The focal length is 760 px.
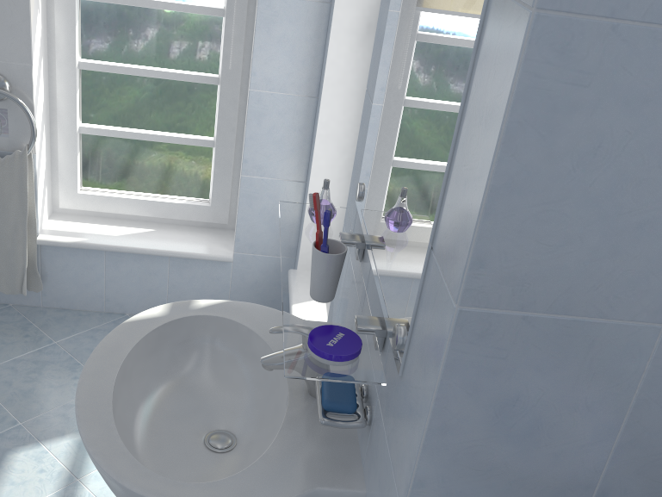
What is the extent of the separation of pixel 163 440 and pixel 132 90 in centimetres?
179

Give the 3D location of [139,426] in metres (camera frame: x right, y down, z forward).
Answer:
(-0.38, 0.35, 1.50)

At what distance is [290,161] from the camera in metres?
2.89

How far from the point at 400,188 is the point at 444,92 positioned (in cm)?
24

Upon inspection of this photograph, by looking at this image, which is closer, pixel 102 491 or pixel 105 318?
pixel 102 491

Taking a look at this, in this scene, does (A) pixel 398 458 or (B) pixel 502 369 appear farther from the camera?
(A) pixel 398 458

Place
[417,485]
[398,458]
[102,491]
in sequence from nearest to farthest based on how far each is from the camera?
[417,485] < [398,458] < [102,491]

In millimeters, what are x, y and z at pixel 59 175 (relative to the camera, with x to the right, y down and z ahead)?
(-1090, -294, 3039)

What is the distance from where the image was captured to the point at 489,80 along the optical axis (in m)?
0.84

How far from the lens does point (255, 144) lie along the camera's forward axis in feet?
9.33

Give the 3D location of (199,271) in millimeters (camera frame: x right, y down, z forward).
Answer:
(-534, 94, 3076)

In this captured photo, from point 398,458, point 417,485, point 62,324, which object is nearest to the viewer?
point 417,485

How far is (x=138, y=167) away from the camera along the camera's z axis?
3068 millimetres

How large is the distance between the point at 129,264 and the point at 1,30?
981mm

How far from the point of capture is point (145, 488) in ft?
3.97

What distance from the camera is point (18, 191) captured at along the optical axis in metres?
2.78

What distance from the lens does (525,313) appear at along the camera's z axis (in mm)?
896

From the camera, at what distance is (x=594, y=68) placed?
30.1 inches

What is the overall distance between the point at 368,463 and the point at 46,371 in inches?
71.9

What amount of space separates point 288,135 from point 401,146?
164cm

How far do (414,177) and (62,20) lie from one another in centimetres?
211

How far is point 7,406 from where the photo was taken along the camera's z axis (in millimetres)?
2547

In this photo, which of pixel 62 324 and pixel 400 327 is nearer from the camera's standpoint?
pixel 400 327
